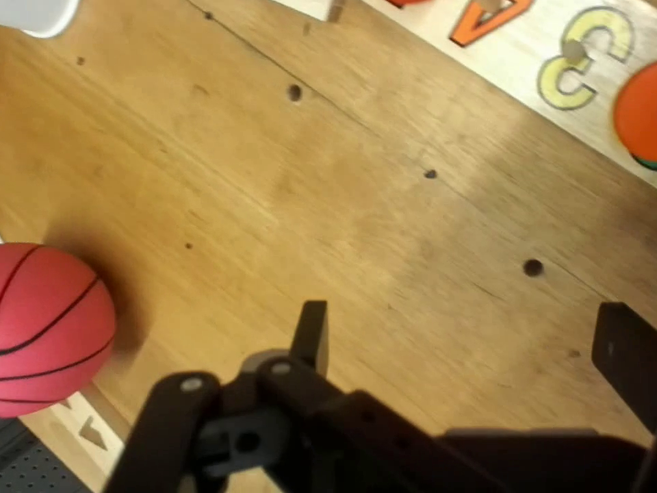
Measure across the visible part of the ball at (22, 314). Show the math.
Physical span: about 11.1 cm
Edge pixels: (22, 243), (22, 415)
Span in pixels = 415 - 243 = 172 px
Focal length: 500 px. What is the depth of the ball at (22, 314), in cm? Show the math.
Depth = focal length * physical span / span in pixels = 500 * 11.1 / 172 = 32.3 cm
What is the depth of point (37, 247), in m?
0.335
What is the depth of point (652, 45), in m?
0.197
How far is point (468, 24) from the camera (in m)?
0.223
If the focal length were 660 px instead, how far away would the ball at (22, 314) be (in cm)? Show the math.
Depth = focal length * physical span / span in pixels = 660 * 11.1 / 172 = 42.6 cm
